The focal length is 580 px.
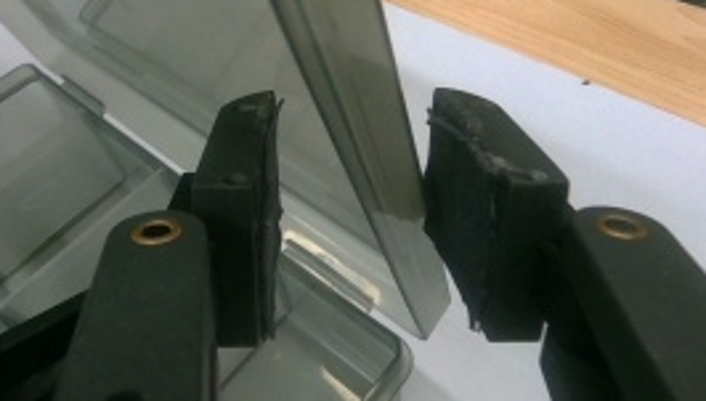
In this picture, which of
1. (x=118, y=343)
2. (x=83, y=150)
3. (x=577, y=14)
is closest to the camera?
(x=118, y=343)

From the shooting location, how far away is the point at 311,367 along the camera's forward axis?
0.607ft

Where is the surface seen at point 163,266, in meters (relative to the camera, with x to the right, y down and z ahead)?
(-0.022, 0.008, 0.065)

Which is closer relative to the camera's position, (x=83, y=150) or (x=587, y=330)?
(x=587, y=330)

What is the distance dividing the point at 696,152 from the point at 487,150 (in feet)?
0.559

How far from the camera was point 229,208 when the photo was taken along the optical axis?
2.96 inches

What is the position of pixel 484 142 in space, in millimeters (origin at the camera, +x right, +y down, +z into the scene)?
(20, -9, 88)

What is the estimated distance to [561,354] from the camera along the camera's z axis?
0.078 meters

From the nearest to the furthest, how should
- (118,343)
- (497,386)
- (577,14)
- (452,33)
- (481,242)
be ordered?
(118,343) < (481,242) < (497,386) < (452,33) < (577,14)

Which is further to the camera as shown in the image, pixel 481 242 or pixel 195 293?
pixel 481 242

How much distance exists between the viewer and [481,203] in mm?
83

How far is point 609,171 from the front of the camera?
0.714ft

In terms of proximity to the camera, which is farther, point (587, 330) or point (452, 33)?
point (452, 33)

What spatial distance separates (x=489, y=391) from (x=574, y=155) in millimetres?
97

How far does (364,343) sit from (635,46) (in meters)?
0.216

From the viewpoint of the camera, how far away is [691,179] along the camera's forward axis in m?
0.212

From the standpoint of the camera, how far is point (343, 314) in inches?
6.40

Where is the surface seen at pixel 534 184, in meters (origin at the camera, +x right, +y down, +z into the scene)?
(0.024, -0.002, 0.078)

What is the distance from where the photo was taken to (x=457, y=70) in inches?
10.13

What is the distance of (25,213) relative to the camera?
205 millimetres

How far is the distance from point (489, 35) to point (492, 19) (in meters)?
0.013

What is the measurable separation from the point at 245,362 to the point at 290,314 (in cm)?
2.1
